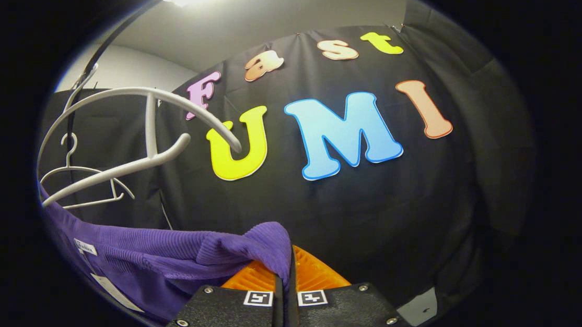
Depth comparison between the spot at pixel (407, 246) and the spot at pixel (268, 283): which is farther?
Answer:
the spot at pixel (407, 246)
Tell me the distance between the camera and the spot at pixel (349, 129).
Answer:
around 19.8 inches
distance camera the spot at pixel (403, 255)
Answer:
around 14.7 inches
Tell me the distance between the camera and the spot at pixel (322, 50).
Answer:
around 25.7 inches
